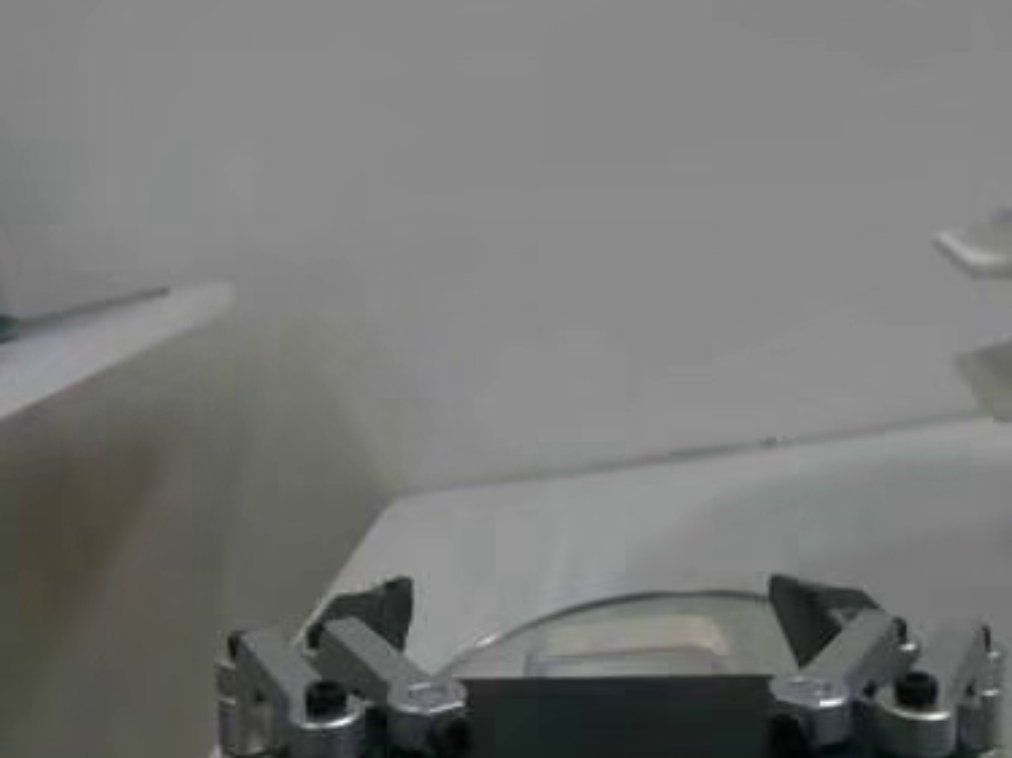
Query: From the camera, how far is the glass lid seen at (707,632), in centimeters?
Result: Along the camera's viewing axis, the glass lid seen at (707,632) is 35.8 centimeters out.
